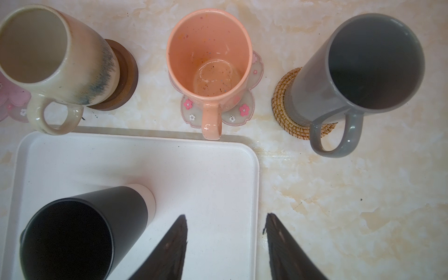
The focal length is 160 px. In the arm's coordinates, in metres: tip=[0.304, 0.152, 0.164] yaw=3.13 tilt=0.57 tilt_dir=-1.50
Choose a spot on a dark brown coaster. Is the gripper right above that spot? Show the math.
Dark brown coaster: pixel (126, 79)
Going straight down, the gripper lands at: (228, 179)
Error right in the image ≈ -0.164 m
Error up in the image ≈ 0.145 m
Image right, in the arm's axes = (cos(yaw), sin(yaw)) = (cos(3.13), sin(3.13)) = (-1.000, 0.012)
Image up, in the arm's axes = (-sin(yaw), cos(yaw)) = (-0.012, -1.000)
Move = error right × image right + error up × image up = -0.164 × (-1.000, 0.012) + 0.145 × (-0.012, -1.000) = (0.162, -0.147) m
Goal = tip + move = (0.304, 0.152) + (0.162, -0.147) = (0.466, 0.005) m
Distance to move = √(0.162² + (-0.147)²) = 0.219 m
Lined up (within 0.02 m)? 0.219 ≥ 0.02, so no
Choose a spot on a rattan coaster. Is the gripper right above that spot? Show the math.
Rattan coaster: pixel (281, 106)
Going straight down, the gripper lands at: (228, 179)
Error right in the image ≈ 0.081 m
Error up in the image ≈ 0.104 m
Image right, in the arm's axes = (cos(yaw), sin(yaw)) = (cos(3.13), sin(3.13)) = (-1.000, 0.012)
Image up, in the arm's axes = (-sin(yaw), cos(yaw)) = (-0.012, -1.000)
Move = error right × image right + error up × image up = 0.081 × (-1.000, 0.012) + 0.104 × (-0.012, -1.000) = (-0.082, -0.103) m
Goal = tip + move = (0.304, 0.152) + (-0.082, -0.103) = (0.222, 0.049) m
Distance to move = √((-0.082)² + (-0.103)²) = 0.132 m
Lined up (within 0.02 m)? 0.132 ≥ 0.02, so no
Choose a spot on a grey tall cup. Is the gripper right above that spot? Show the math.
Grey tall cup: pixel (358, 72)
Going straight down, the gripper lands at: (228, 179)
Error right in the image ≈ 0.153 m
Error up in the image ≈ 0.126 m
Image right, in the arm's axes = (cos(yaw), sin(yaw)) = (cos(3.13), sin(3.13)) = (-1.000, 0.012)
Image up, in the arm's axes = (-sin(yaw), cos(yaw)) = (-0.012, -1.000)
Move = error right × image right + error up × image up = 0.153 × (-1.000, 0.012) + 0.126 × (-0.012, -1.000) = (-0.155, -0.124) m
Goal = tip + move = (0.304, 0.152) + (-0.155, -0.124) = (0.149, 0.028) m
Distance to move = √((-0.155)² + (-0.124)²) = 0.198 m
Lined up (within 0.02 m)? 0.198 ≥ 0.02, so no
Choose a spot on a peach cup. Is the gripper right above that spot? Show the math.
Peach cup: pixel (208, 60)
Going straight down, the gripper lands at: (228, 179)
Error right in the image ≈ -0.032 m
Error up in the image ≈ 0.170 m
Image right, in the arm's axes = (cos(yaw), sin(yaw)) = (cos(3.13), sin(3.13)) = (-1.000, 0.012)
Image up, in the arm's axes = (-sin(yaw), cos(yaw)) = (-0.012, -1.000)
Move = error right × image right + error up × image up = -0.032 × (-1.000, 0.012) + 0.170 × (-0.012, -1.000) = (0.030, -0.170) m
Goal = tip + move = (0.304, 0.152) + (0.030, -0.170) = (0.334, -0.018) m
Distance to move = √(0.030² + (-0.170)²) = 0.173 m
Lined up (within 0.02 m)? 0.173 ≥ 0.02, so no
